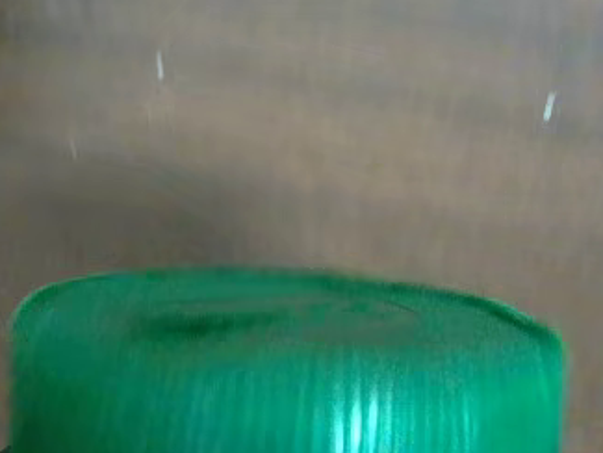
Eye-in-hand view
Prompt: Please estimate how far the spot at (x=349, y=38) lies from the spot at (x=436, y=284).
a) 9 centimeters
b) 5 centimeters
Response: a

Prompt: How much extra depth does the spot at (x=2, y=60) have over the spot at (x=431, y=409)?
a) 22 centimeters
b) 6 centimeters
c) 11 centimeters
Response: c

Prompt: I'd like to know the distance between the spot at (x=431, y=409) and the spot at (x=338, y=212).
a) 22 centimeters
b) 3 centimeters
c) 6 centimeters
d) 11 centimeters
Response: d

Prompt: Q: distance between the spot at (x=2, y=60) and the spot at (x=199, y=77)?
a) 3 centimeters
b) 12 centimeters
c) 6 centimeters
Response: c

